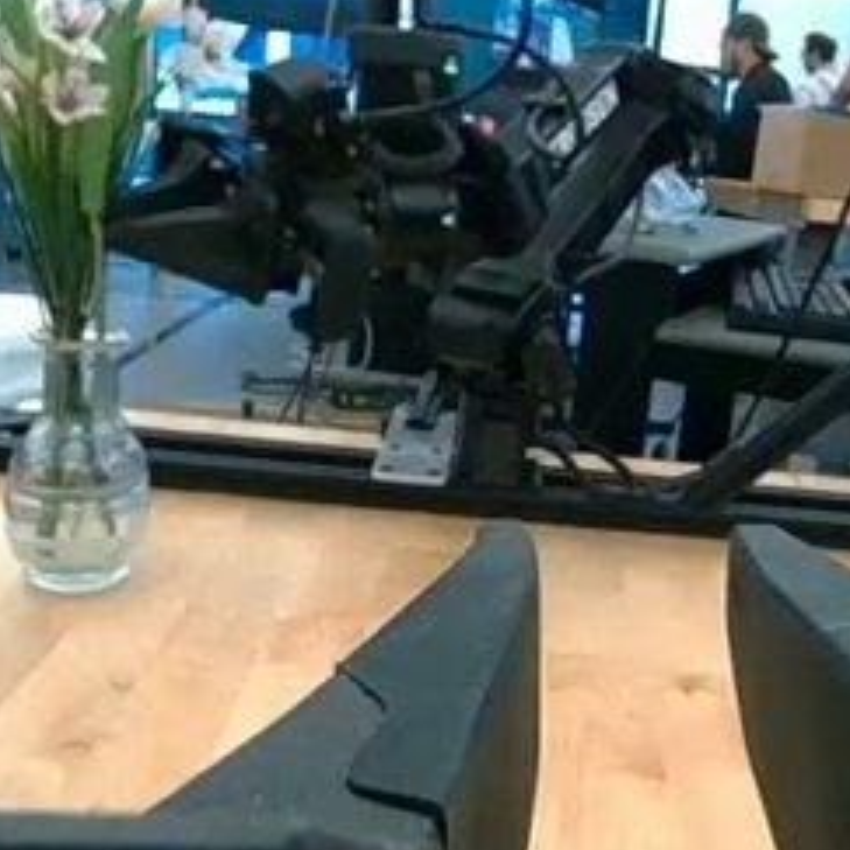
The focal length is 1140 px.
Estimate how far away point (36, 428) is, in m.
0.581
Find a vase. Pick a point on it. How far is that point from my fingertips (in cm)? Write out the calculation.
Where the fingertips would meet: at (635, 598), depth ≈ 11.0 cm
Vase: at (82, 459), depth ≈ 57.8 cm
Ahead = object depth − fingertip depth = 57.8 − 11.0 = 46.8 cm
Right of the fingertips ≈ -23.9 cm
Down from the fingertips ≈ 1.1 cm
Straight-line distance = √(ahead² + right² + down²) = √(46.8² + (-23.9)² + 1.1²) = 52.6 cm
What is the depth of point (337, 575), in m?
0.656
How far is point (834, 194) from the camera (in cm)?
262.5
